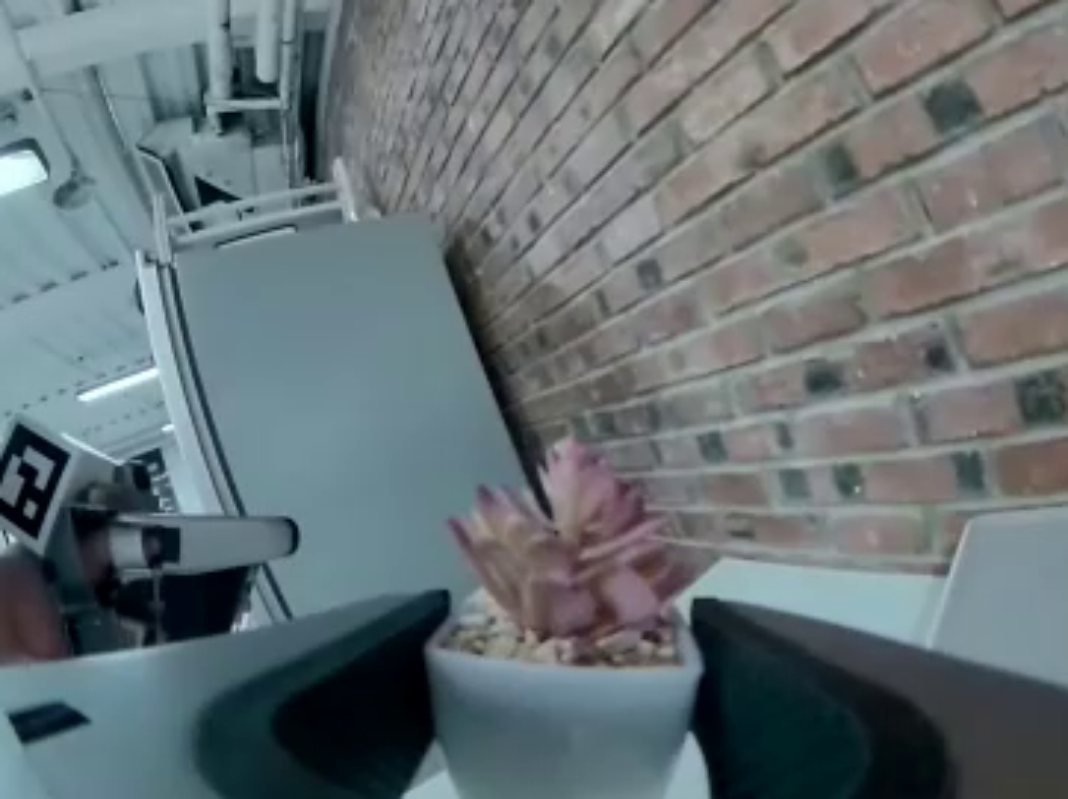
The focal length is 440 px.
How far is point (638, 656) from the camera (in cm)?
7.6
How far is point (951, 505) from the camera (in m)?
0.331
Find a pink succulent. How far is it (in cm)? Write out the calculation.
Position in the image: (582, 564)
Endpoints: (495, 600), (646, 507)
Span in the image = sqrt((646 - 495)^2 + (600 - 507)^2) = 177 px
Actual span ≈ 3.6 cm
Depth = focal length * actual span / span in the image = 440 * 3.6 / 177 = 8.9 cm
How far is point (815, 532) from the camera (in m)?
0.463
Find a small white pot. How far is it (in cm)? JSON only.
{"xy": [556, 753], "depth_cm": 7.0}
